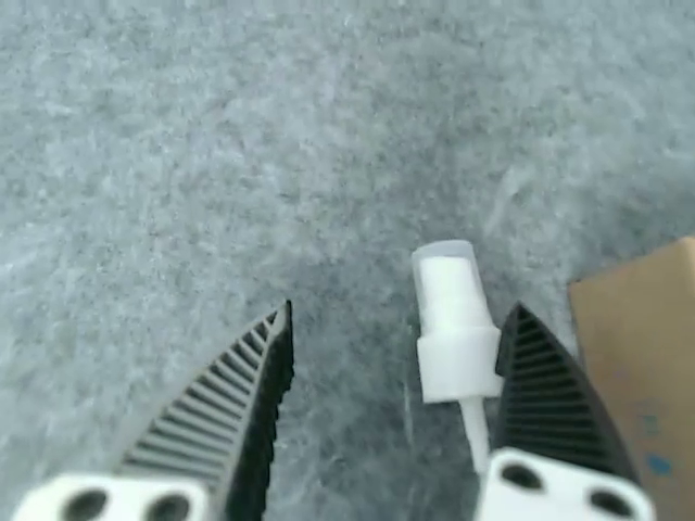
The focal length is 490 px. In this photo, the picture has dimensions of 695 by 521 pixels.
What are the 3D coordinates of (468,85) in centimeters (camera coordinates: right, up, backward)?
(4.2, 6.1, -16.7)

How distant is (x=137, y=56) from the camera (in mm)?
162

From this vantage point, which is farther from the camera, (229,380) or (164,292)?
(164,292)

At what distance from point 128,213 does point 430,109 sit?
102mm

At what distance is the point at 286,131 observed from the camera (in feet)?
0.511

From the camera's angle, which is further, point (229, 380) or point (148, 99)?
point (148, 99)

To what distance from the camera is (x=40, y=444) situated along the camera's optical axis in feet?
0.436

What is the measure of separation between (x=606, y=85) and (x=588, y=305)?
82 mm

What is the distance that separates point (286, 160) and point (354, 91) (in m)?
0.034

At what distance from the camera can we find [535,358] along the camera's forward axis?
4.23 inches

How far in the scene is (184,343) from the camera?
0.460ft

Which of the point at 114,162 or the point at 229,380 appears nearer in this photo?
the point at 229,380

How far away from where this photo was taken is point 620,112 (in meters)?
0.168

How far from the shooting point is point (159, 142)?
156 millimetres

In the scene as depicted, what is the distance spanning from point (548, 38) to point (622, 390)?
0.121 metres

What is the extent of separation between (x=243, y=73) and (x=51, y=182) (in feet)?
0.228

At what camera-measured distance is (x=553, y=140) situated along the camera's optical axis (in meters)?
0.164

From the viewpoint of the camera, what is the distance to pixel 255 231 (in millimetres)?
148

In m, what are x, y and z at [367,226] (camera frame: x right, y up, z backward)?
(0.007, 0.012, -0.151)

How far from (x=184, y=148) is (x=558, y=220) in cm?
12.1

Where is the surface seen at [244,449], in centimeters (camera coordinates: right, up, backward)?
(-1.8, -3.3, -8.6)
